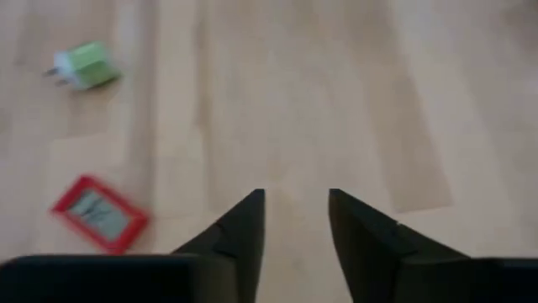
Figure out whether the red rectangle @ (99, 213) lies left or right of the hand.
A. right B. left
B. left
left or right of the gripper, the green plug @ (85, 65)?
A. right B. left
B. left
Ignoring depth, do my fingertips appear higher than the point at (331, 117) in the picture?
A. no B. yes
A. no
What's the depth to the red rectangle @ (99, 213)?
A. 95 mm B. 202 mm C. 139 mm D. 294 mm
B. 202 mm
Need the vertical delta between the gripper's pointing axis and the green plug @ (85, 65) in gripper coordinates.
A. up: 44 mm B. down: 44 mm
A. up: 44 mm
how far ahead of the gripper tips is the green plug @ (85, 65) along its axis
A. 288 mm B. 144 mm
B. 144 mm
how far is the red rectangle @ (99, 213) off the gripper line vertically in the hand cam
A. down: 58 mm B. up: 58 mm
A. down: 58 mm
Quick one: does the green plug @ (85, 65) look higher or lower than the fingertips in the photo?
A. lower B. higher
B. higher
